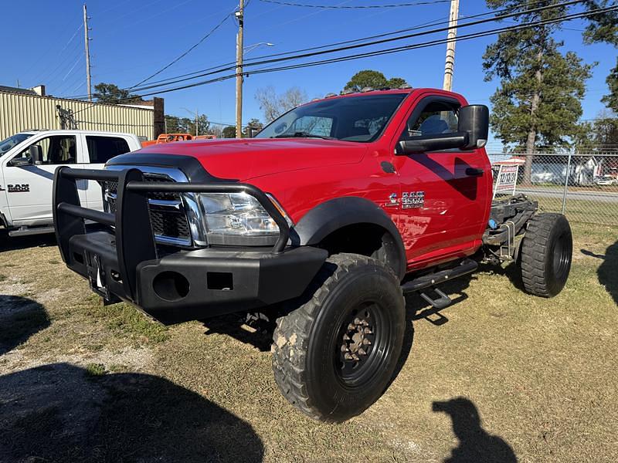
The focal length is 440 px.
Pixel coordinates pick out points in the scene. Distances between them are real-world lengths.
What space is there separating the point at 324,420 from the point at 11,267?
563cm

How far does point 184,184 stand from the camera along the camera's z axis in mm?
2145

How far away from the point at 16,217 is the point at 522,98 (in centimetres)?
3049

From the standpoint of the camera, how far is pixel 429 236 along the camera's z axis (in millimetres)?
3596

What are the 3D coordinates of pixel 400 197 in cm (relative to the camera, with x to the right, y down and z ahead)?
(66, -25, 319)

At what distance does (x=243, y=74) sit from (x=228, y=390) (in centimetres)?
1828

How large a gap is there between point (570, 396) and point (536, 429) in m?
0.57

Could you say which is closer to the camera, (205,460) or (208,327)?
(205,460)

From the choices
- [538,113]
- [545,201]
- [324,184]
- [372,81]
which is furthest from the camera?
[372,81]

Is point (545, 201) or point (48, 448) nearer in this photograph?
point (48, 448)

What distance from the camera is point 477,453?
2.49m

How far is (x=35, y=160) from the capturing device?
725 centimetres

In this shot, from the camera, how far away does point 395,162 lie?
3.20 m

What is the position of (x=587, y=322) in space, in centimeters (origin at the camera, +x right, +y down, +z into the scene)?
(283, 92, 451)

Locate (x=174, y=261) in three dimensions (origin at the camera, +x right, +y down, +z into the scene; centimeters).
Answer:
(-65, 15, 215)

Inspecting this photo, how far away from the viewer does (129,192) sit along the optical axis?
218 cm

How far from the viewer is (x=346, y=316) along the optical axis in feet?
8.43

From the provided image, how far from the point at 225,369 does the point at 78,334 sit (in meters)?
1.52

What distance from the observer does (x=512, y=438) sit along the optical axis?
8.63 feet

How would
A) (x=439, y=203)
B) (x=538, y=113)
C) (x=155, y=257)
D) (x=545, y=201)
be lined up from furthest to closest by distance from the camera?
(x=538, y=113), (x=545, y=201), (x=439, y=203), (x=155, y=257)

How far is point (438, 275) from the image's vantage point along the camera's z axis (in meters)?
3.80

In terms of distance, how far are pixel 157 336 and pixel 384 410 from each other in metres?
2.07

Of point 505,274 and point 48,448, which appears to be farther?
point 505,274
